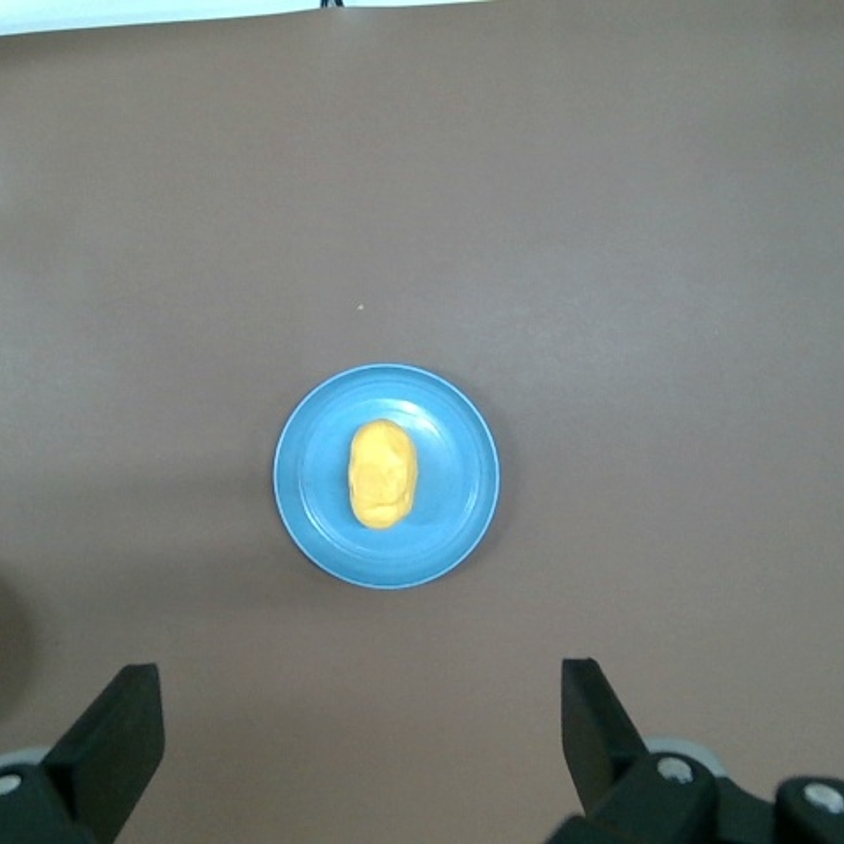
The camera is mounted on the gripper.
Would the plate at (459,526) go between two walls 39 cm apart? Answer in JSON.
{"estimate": true}
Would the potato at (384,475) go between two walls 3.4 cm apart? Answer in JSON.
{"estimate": false}
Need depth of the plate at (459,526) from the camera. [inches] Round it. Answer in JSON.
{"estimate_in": 24}
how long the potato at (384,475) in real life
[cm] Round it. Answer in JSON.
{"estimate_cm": 9}
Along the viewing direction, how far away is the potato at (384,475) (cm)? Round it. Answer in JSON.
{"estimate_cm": 56}
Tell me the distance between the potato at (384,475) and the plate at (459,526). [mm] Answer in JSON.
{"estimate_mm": 94}
